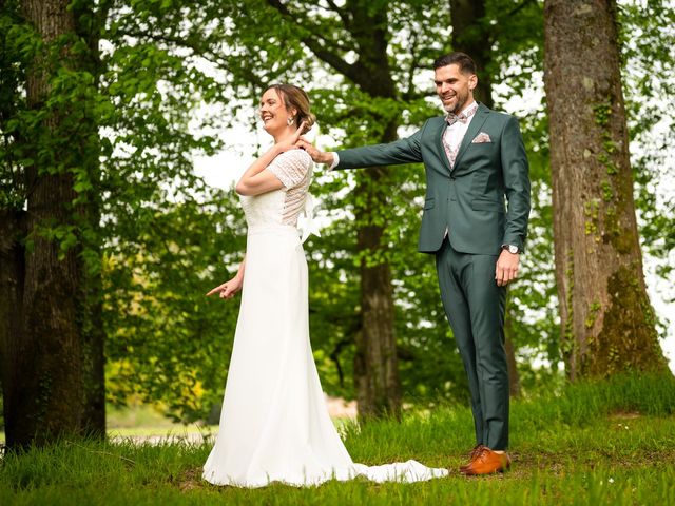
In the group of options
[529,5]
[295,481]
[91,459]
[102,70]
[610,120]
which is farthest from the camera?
[529,5]

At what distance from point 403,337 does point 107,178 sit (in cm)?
1237

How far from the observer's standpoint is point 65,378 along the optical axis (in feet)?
29.5

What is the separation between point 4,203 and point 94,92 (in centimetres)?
161

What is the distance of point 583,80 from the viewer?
810 cm

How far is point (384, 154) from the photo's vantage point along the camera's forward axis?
235 inches

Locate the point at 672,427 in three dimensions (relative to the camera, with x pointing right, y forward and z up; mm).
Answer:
(2453, 6316, -1279)

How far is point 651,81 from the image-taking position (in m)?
14.8

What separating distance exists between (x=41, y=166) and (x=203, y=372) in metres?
8.30

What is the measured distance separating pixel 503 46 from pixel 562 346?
7.80 m

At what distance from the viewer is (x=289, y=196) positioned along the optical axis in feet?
17.7

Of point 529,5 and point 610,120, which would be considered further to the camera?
point 529,5

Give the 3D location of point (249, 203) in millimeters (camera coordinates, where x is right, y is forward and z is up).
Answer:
(-553, 5414, 308)

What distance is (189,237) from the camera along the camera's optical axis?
14711 mm

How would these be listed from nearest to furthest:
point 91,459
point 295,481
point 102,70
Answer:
point 295,481
point 91,459
point 102,70

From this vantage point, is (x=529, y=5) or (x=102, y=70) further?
(x=529, y=5)

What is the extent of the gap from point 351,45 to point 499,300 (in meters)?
11.6

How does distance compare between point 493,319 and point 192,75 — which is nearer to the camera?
point 493,319

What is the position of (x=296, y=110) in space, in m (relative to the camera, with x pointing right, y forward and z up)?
(-0.26, 5.45, 0.90)

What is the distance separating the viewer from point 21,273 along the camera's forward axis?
9.32m

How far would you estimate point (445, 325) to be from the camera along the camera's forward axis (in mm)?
20500

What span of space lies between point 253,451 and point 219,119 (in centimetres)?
1052

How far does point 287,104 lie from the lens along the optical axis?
541 cm
